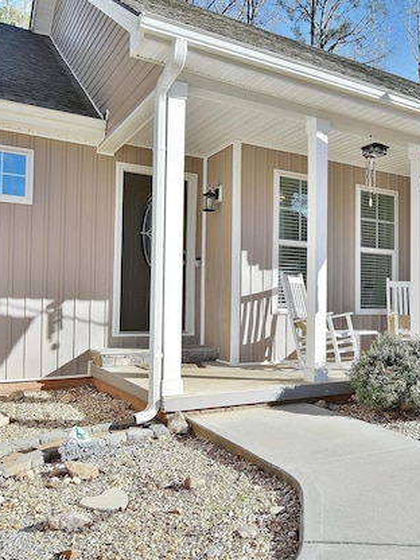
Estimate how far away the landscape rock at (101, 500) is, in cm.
243.6
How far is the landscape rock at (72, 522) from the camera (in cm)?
217.8
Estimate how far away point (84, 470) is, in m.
2.79
